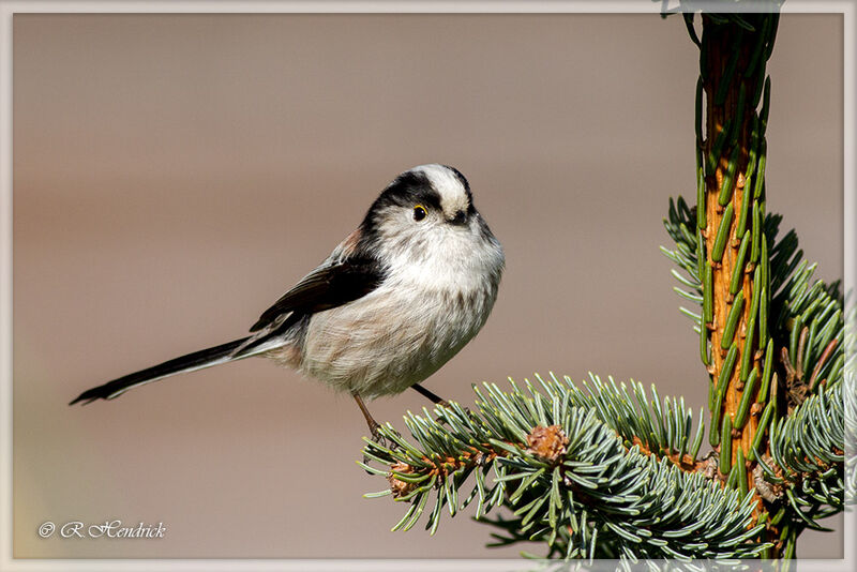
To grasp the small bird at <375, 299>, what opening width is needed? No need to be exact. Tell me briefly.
The width across the small bird at <375, 299> works out to 6cm.
